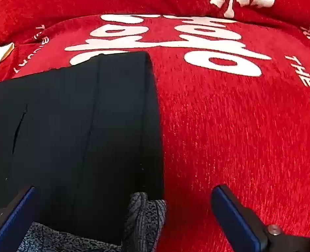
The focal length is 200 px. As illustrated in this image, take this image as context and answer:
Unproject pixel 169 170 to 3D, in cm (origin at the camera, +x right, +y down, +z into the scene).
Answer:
(1.5, 4.2, 19.0)

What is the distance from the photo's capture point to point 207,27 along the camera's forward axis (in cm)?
40.0

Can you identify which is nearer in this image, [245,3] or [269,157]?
[269,157]

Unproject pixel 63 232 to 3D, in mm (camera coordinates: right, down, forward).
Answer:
(-61, 74, 116)

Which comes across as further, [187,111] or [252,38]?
[252,38]

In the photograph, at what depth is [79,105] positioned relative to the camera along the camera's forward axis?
0.169 metres

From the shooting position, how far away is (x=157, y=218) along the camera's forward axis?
0.437 feet

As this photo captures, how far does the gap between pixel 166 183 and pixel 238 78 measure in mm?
177

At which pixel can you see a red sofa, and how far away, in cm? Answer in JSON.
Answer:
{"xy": [245, 134], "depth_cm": 20.5}

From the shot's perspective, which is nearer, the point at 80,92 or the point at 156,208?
the point at 156,208

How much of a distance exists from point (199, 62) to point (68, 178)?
0.793 ft

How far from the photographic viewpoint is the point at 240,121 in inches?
8.46

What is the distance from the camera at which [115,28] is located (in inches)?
16.58

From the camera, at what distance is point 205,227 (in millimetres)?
164

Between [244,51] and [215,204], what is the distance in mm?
297

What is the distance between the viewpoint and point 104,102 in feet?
0.549

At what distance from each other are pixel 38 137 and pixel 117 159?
0.078m

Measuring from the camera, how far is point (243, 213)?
3.32 inches
